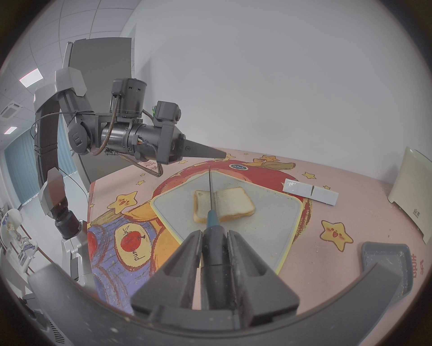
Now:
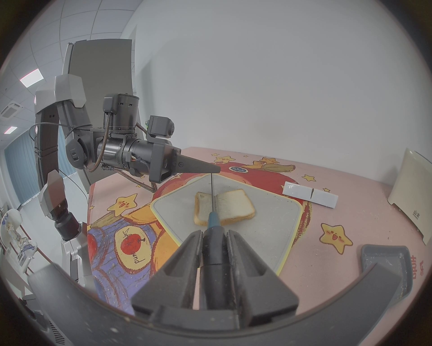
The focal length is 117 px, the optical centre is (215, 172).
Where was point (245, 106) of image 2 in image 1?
[245, 103]
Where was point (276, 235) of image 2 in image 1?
[276, 232]
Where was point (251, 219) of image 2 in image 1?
[251, 216]
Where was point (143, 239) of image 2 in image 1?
[143, 236]
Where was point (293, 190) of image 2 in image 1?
[293, 187]
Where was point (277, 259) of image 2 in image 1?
[278, 256]
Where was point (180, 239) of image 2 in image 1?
[180, 236]
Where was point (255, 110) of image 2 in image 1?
[255, 108]
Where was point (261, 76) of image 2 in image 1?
[261, 74]
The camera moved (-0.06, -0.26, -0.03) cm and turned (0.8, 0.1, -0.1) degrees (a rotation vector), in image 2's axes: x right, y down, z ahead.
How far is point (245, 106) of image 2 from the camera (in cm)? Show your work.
Same point in image 1: (245, 103)
Lens distortion: too large to triangulate
Estimated depth ≈ 44.0 cm
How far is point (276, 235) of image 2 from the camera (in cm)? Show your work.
Same point in image 1: (276, 232)
Lens distortion: too large to triangulate
Estimated depth ≈ 14.3 cm
